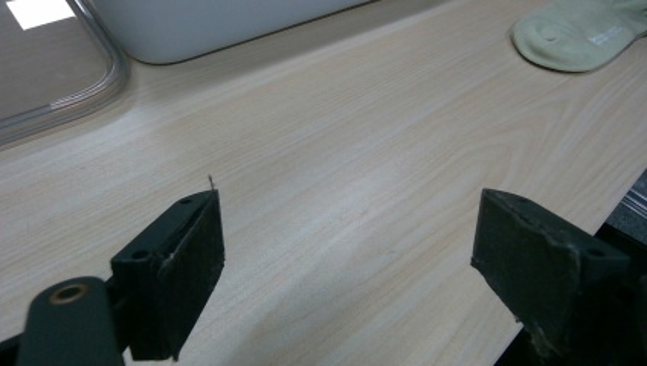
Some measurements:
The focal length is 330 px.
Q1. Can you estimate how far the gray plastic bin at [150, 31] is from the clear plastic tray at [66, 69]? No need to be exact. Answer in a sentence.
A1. Taking depth into account, the clear plastic tray at [66, 69] and the gray plastic bin at [150, 31] are 0.06 metres apart.

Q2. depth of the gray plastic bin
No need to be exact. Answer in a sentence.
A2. The estimated depth of the gray plastic bin from the camera is 0.19 metres.

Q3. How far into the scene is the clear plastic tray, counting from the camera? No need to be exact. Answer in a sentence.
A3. Relative to the camera, the clear plastic tray sits at a depth of 0.20 metres.

